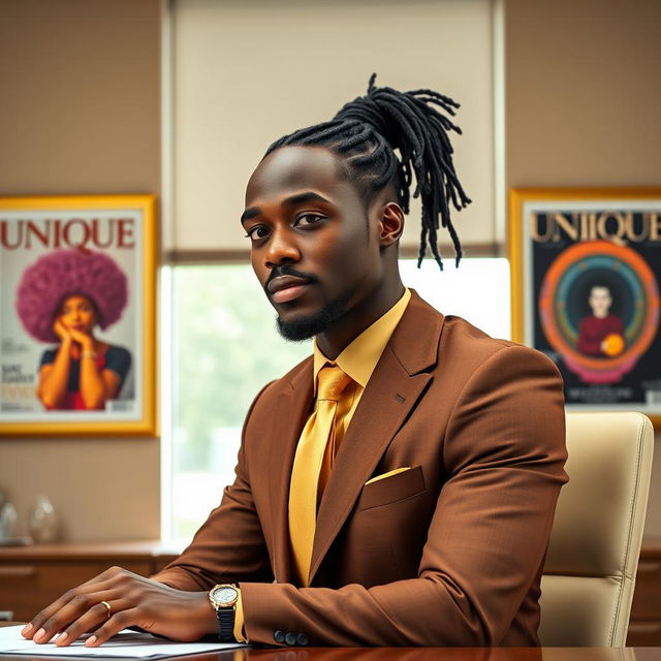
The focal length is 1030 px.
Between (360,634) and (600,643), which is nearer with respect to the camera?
(360,634)

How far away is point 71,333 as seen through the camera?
4.60 metres

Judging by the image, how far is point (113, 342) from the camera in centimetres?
458

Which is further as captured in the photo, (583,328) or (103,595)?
(583,328)

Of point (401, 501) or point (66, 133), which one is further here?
point (66, 133)

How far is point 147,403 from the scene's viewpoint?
4.54 meters

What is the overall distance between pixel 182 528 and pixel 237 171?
5.35 feet

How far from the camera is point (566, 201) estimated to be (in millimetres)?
4512

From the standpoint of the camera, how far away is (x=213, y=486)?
4707mm

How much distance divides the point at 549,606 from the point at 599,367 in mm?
2763

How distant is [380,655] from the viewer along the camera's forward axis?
129 centimetres

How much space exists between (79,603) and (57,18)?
3.88 m

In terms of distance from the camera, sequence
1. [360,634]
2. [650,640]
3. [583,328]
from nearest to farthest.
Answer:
[360,634] → [650,640] → [583,328]

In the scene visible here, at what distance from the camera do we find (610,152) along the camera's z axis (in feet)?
15.0

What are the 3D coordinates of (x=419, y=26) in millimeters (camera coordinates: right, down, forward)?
(413, -1405, 4773)

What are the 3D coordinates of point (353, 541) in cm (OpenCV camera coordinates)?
(4, 33, 160)

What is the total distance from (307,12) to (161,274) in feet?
4.58

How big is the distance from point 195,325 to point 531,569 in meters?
3.44

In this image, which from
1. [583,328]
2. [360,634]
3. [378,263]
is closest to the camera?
[360,634]

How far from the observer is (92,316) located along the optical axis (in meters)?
4.59

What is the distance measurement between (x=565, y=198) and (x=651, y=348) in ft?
2.47

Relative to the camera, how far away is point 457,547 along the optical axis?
145 cm

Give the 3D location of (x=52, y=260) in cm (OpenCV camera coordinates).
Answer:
(-124, -31, 462)
